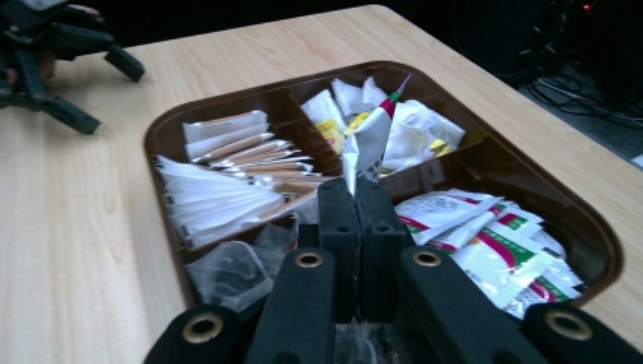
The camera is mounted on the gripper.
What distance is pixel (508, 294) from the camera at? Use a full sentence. The camera sees pixel (508, 294) at a depth of 19.0 cm.
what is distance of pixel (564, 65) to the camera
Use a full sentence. The distance from the camera to pixel (564, 65) comes out to 176.4 cm.
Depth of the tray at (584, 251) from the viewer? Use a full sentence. The range from the camera to the tray at (584, 251) is 22.1 cm.
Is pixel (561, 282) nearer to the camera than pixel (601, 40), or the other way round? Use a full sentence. Between pixel (601, 40) and pixel (561, 282), the one more in the foreground is pixel (561, 282).
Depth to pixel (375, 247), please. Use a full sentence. In this image, the depth of pixel (375, 247) is roughly 7.7 cm.
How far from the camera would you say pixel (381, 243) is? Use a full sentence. Seen from the camera, pixel (381, 243) lies at a depth of 7.7 cm.
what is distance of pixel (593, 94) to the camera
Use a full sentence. The distance between the lens and pixel (593, 94) is 158.9 cm.
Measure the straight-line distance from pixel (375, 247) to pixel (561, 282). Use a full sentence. The straight-line distance between pixel (375, 247) and pixel (561, 282) is 18.9 cm.
